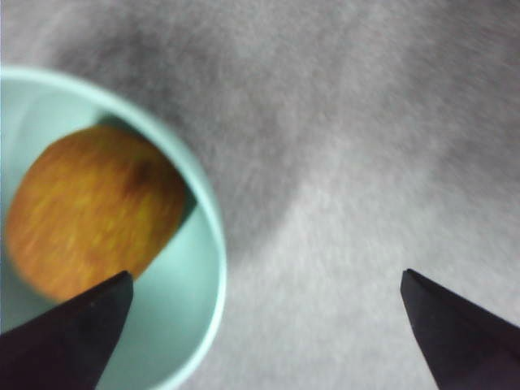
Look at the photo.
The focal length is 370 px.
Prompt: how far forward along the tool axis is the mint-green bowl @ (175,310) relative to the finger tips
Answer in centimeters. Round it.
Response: 3 centimeters

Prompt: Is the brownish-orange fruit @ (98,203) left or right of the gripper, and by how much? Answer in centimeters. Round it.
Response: 6 centimeters left

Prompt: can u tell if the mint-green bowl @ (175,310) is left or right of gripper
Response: Left

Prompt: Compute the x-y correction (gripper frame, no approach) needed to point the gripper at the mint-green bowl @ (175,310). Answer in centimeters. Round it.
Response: 4 centimeters left and 3 centimeters down

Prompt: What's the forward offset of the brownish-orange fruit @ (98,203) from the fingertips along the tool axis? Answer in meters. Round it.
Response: 0.01 meters

